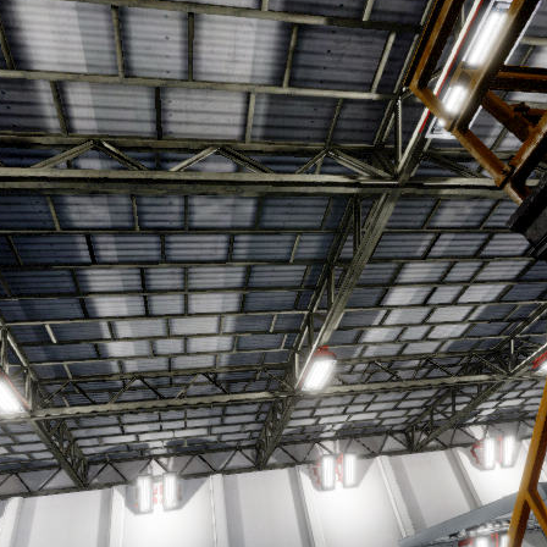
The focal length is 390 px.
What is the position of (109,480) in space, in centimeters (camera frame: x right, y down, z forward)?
(-704, 884, 1593)

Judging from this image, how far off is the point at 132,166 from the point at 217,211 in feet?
7.06

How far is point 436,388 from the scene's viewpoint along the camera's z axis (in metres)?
16.4

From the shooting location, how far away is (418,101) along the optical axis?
6670 millimetres

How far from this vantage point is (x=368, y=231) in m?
7.34

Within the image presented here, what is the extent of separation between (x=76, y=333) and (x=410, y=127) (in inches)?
348

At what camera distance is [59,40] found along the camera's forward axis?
503 cm

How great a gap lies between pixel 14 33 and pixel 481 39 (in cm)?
568

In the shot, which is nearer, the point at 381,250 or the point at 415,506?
the point at 381,250

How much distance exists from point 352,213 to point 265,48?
3568 mm

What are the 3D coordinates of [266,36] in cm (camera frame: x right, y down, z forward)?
(-12, -329, 553)

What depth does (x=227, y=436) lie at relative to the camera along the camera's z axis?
54.9ft

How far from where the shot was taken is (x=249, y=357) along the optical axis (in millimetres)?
11990

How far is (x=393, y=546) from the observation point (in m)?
16.3

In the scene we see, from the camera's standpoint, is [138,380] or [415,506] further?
[415,506]

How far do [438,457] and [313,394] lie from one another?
11214mm

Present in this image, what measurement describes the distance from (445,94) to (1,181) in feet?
19.1

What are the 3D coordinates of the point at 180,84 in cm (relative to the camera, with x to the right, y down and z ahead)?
(-138, -274, 568)

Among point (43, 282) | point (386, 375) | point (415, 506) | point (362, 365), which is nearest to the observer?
point (43, 282)

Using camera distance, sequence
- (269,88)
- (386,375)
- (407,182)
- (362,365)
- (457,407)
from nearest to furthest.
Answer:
(269,88) < (407,182) < (362,365) < (386,375) < (457,407)

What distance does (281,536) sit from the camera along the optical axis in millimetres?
15772

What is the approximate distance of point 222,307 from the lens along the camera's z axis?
389 inches

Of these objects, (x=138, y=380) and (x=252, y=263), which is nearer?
(x=252, y=263)
